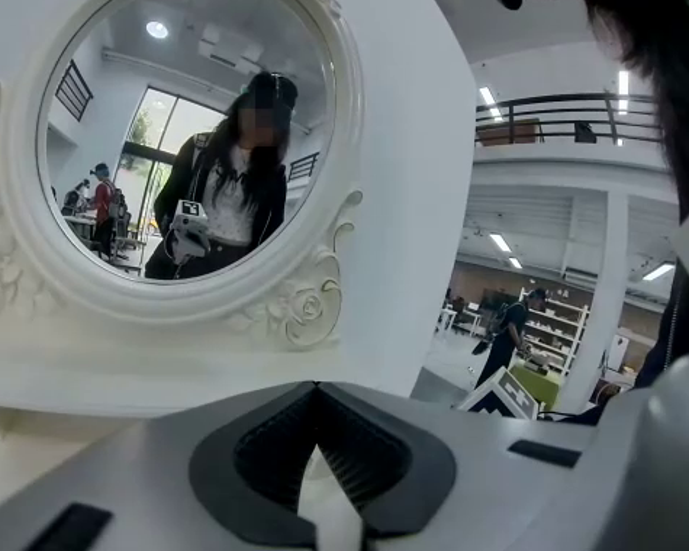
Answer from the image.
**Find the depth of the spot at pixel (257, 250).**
0.313m

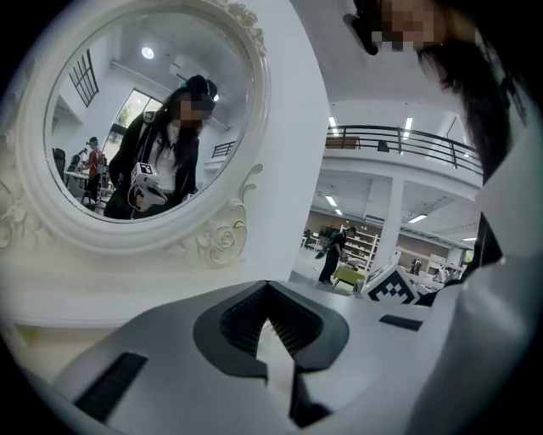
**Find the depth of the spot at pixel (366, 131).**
2.407m

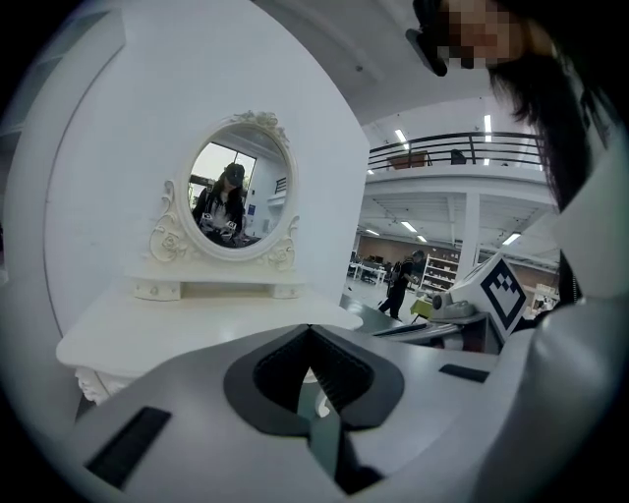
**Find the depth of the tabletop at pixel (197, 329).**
0.316m

